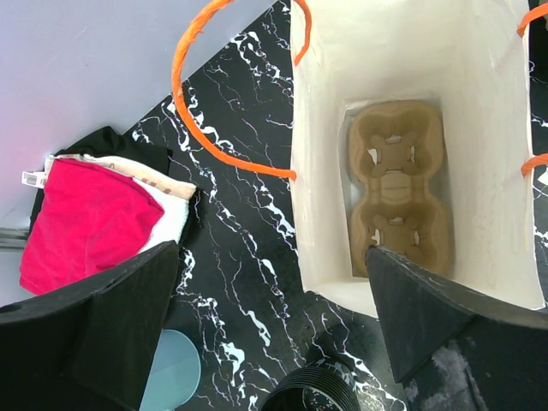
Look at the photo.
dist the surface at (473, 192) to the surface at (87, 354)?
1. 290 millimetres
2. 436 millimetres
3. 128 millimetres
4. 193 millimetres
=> 1
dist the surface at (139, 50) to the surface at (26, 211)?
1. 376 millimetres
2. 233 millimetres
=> 1
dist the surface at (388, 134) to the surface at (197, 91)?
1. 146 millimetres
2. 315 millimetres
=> 2
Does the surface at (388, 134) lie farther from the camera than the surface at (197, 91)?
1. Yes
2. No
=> 2
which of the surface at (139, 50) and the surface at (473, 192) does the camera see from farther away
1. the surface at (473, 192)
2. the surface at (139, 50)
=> 2
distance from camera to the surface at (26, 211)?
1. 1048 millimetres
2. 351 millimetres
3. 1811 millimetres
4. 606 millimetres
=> 4
